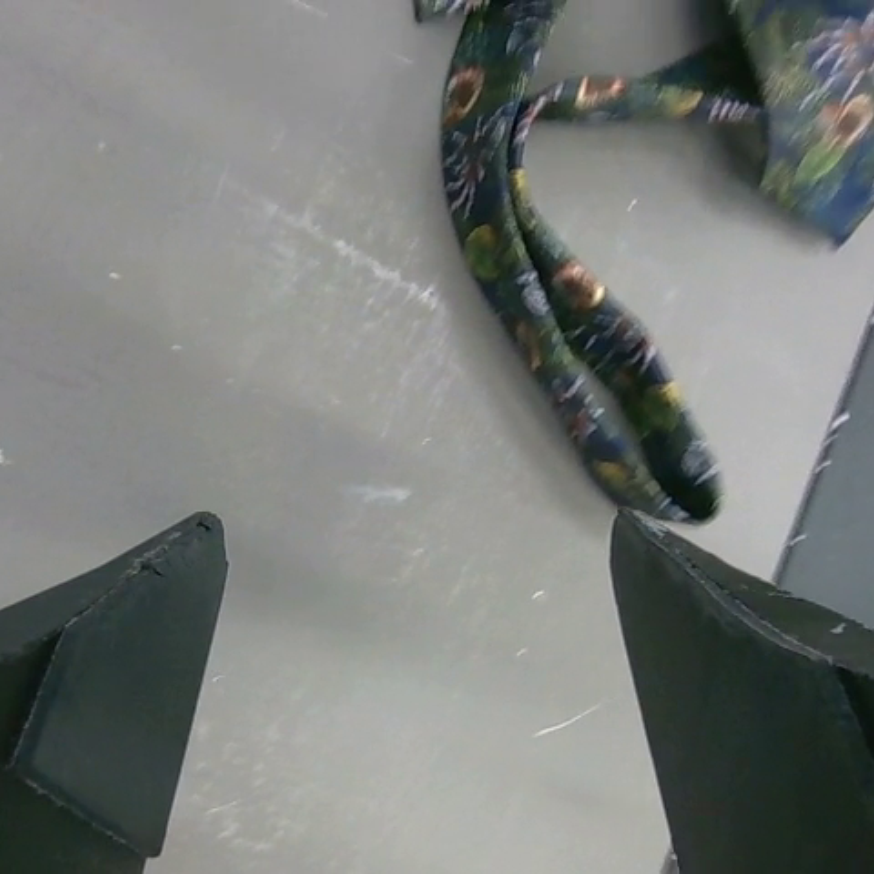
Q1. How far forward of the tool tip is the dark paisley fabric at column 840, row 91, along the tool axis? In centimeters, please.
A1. About 18.6 cm.

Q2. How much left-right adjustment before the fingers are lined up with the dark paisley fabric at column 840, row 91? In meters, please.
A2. Close to 0.157 m right.

